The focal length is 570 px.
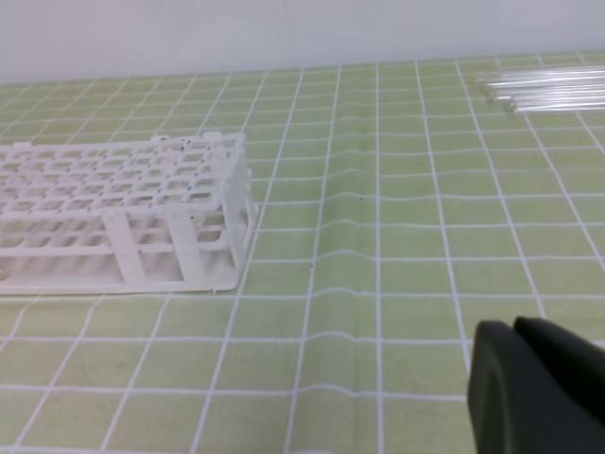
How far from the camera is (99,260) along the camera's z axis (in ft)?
1.149

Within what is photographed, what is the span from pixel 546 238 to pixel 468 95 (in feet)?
0.774

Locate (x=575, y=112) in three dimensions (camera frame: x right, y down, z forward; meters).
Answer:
(0.237, -0.110, 0.486)

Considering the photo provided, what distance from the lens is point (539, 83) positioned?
54.2 cm

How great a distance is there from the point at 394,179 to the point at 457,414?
20.8cm

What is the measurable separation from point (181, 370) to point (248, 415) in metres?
0.044

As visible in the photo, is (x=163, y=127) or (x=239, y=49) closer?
(x=163, y=127)

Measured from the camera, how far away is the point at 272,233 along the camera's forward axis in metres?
0.367

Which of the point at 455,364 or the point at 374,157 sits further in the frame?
the point at 374,157

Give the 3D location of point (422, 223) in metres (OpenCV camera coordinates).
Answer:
(0.082, -0.012, 0.365)

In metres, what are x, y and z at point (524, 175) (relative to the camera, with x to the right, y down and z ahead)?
(0.163, -0.047, 0.406)

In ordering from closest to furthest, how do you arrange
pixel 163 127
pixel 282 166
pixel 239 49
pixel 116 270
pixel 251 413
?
pixel 251 413 < pixel 116 270 < pixel 282 166 < pixel 163 127 < pixel 239 49

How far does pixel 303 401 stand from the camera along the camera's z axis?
0.254 metres

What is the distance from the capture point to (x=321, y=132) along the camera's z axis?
49.5 cm

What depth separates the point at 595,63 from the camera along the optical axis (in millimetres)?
577

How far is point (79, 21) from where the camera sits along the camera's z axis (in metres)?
0.691

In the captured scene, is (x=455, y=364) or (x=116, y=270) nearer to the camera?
(x=455, y=364)

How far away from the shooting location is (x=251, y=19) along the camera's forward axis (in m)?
0.660

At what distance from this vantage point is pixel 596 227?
349 mm

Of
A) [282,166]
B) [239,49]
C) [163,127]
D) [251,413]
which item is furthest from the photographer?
[239,49]

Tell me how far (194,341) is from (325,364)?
0.068 metres

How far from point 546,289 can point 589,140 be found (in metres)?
0.194

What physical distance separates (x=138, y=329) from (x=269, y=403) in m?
0.087
